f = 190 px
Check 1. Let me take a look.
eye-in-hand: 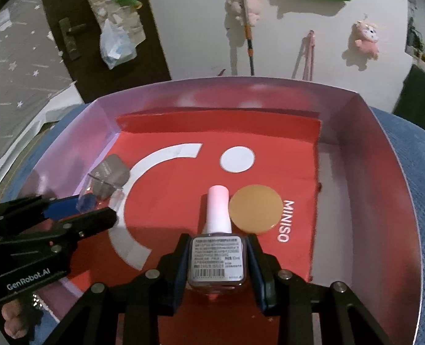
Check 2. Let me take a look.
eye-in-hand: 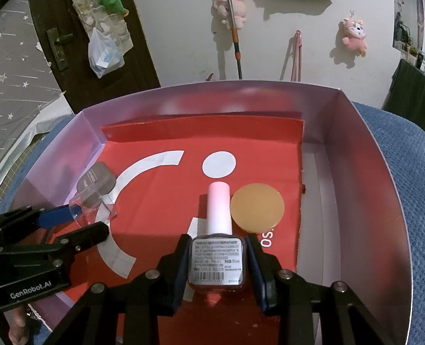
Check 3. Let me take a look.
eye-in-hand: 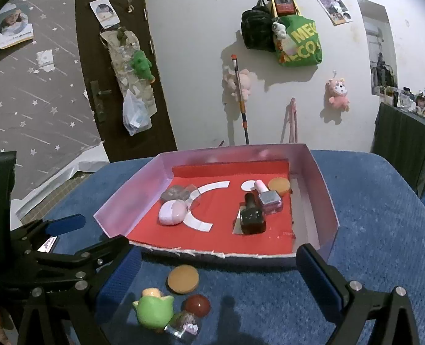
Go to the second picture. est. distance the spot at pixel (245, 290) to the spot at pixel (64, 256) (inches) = 5
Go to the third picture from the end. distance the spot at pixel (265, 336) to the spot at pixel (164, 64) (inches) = 63
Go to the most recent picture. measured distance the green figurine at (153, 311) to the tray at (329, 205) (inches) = 8
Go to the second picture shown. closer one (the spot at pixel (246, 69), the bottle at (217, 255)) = bottle at (217, 255)
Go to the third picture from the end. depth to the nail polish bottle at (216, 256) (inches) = 4
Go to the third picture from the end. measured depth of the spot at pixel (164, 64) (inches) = 51
